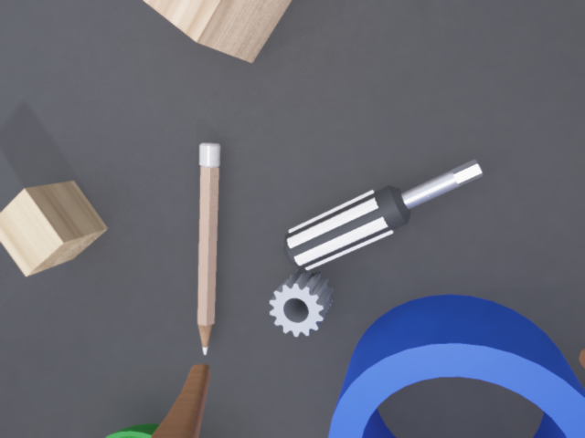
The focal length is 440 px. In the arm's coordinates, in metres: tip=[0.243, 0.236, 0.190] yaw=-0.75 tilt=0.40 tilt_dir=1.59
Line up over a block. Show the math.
Block: pixel (48, 225)
Spot straight below the gripper: (406, 263)
Error right in the picture ≈ -0.168 m
Error up in the picture ≈ 0.022 m
Picture right, in the arm's axes = (cos(yaw), sin(yaw)) = (cos(-0.75), sin(-0.75)) = (0.732, -0.682)
Picture up, in the arm's axes = (-sin(yaw), cos(yaw)) = (0.682, 0.732)
Move = error right · picture right + error up · picture up = -0.168 · (0.732, -0.682) + 0.022 · (0.682, 0.732) = (-0.108, 0.131) m
Goal = tip + move = (0.243, 0.236) + (-0.108, 0.131) = (0.135, 0.367) m
Distance to move = √((-0.108)² + 0.131²) = 0.170 m
Lined up before moving (within 0.02 m)? 0.170 ≥ 0.02, so no
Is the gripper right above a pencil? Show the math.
Pencil: pixel (207, 238)
Spot straight below the gripper: (406, 263)
Error right in the picture ≈ -0.096 m
Error up in the picture ≈ 0.012 m
Picture right, in the arm's axes = (cos(yaw), sin(yaw)) = (cos(-0.75), sin(-0.75)) = (0.732, -0.682)
Picture up, in the arm's axes = (-sin(yaw), cos(yaw)) = (0.682, 0.732)
Move = error right · picture right + error up · picture up = -0.096 · (0.732, -0.682) + 0.012 · (0.682, 0.732) = (-0.062, 0.074) m
Goal = tip + move = (0.243, 0.236) + (-0.062, 0.074) = (0.181, 0.310) m
Distance to move = √((-0.062)² + 0.074²) = 0.097 m
Lined up (within 0.02 m)? 0.097 ≥ 0.02, so no
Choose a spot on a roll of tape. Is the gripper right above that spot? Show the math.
Roll of tape: pixel (457, 350)
Spot straight below the gripper: (406, 263)
Error right in the picture ≈ 0.019 m
Error up in the picture ≈ -0.016 m
Picture right, in the arm's axes = (cos(yaw), sin(yaw)) = (cos(-0.75), sin(-0.75)) = (0.732, -0.682)
Picture up, in the arm's axes = (-sin(yaw), cos(yaw)) = (0.682, 0.732)
Move = error right · picture right + error up · picture up = 0.019 · (0.732, -0.682) + (-0.016) · (0.682, 0.732) = (0.003, -0.025) m
Goal = tip + move = (0.243, 0.236) + (0.003, -0.025) = (0.246, 0.211) m
Distance to move = √(0.003² + (-0.025)²) = 0.025 m
Lined up (within 0.02 m)? 0.025 ≥ 0.02, so no
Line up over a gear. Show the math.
Gear: pixel (296, 307)
Spot straight below the gripper: (406, 263)
Error right in the picture ≈ -0.051 m
Error up in the picture ≈ -0.022 m
Picture right, in the arm's axes = (cos(yaw), sin(yaw)) = (cos(-0.75), sin(-0.75)) = (0.732, -0.682)
Picture up, in the arm's axes = (-sin(yaw), cos(yaw)) = (0.682, 0.732)
Move = error right · picture right + error up · picture up = -0.051 · (0.732, -0.682) + (-0.022) · (0.682, 0.732) = (-0.052, 0.019) m
Goal = tip + move = (0.243, 0.236) + (-0.052, 0.019) = (0.191, 0.255) m
Distance to move = √((-0.052)² + 0.019²) = 0.055 m
Lined up before moving (within 0.02 m)? 0.055 ≥ 0.02, so no
